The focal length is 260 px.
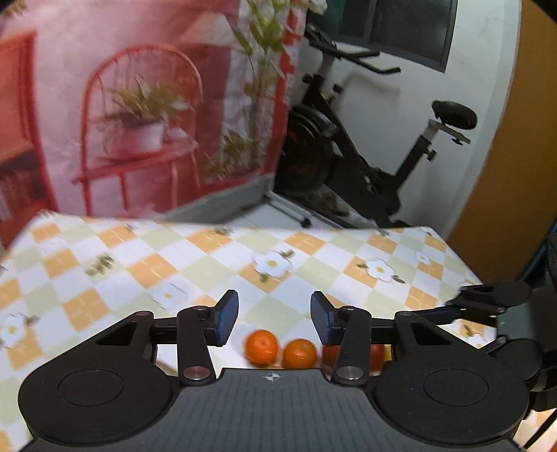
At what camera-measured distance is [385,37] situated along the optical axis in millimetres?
1084

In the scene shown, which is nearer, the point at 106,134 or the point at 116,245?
the point at 116,245

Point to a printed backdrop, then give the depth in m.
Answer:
(146,104), 0.629 m

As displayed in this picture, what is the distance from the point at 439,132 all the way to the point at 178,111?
4.009ft

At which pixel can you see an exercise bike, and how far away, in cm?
[372, 194], 116.6 cm

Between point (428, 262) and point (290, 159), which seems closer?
point (428, 262)

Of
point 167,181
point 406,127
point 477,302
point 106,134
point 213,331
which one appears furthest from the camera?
point 406,127

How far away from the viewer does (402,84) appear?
1072 millimetres

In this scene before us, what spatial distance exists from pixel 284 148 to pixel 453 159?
3.025ft

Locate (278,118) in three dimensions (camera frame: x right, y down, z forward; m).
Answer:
(0.024, -0.545, 1.130)

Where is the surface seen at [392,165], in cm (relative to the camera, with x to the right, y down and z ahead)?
(65.4, -37.9, 128.6)

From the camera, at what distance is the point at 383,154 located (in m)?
1.30

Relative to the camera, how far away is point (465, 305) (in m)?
0.19

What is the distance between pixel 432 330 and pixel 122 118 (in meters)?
0.80

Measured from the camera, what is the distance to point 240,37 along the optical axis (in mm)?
731

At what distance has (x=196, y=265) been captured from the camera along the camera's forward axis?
35.8 centimetres

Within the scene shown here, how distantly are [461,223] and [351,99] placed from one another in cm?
96.2

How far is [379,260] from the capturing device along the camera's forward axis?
430mm

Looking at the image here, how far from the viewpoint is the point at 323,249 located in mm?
436
